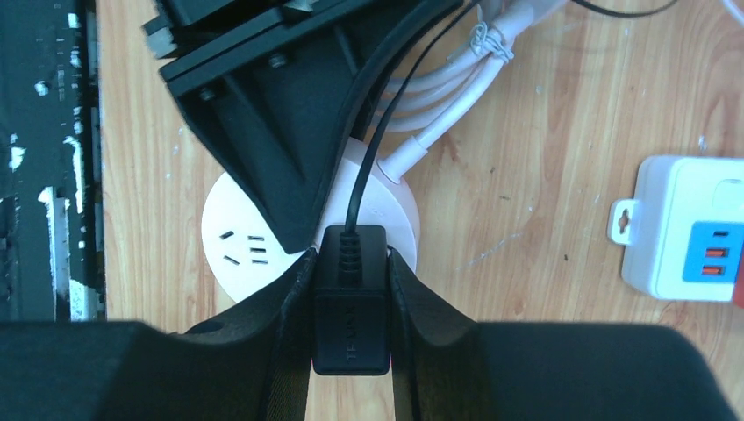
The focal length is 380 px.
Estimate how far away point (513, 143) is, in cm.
22.1
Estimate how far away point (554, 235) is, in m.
0.23
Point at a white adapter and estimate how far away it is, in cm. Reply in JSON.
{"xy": [675, 225], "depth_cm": 19.9}
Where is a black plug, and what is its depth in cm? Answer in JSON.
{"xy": [349, 282], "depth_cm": 11.8}
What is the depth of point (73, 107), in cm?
21.6
